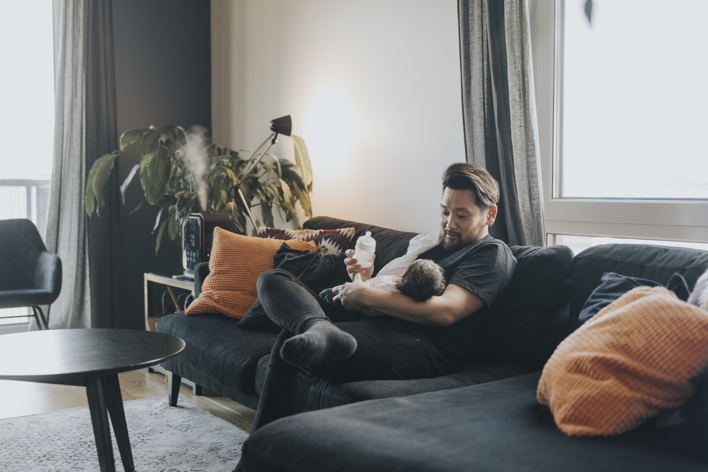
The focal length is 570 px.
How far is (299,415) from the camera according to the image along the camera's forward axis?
3.94 feet

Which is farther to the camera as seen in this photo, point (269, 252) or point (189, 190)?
point (189, 190)

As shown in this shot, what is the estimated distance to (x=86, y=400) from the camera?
2.63 m

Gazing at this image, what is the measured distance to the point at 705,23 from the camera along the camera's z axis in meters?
1.89

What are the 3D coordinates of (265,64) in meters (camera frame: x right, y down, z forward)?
(-0.62, -1.21, 4.00)

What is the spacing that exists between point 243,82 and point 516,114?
2.58m

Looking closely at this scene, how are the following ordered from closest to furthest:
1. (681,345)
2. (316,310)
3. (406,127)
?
(681,345) → (316,310) → (406,127)

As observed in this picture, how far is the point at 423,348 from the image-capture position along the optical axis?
1.67 meters

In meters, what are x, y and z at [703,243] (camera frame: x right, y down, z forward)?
(1.18, 0.03, 1.93)

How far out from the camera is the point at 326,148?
3.51 metres

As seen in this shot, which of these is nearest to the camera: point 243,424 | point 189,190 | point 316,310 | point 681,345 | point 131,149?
point 681,345

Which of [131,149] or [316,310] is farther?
[131,149]

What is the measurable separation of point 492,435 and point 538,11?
1862mm

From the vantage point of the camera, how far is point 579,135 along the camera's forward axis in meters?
2.31

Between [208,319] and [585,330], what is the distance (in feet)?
5.28

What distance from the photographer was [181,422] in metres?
2.36

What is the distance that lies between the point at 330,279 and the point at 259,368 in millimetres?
440

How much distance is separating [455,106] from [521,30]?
537mm

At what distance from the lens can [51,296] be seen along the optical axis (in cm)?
326

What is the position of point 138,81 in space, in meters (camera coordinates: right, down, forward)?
(-1.57, -1.13, 4.16)

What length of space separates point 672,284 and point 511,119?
3.39 feet

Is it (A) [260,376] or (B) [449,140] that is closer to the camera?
(A) [260,376]

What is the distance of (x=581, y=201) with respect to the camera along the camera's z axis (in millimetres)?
2232
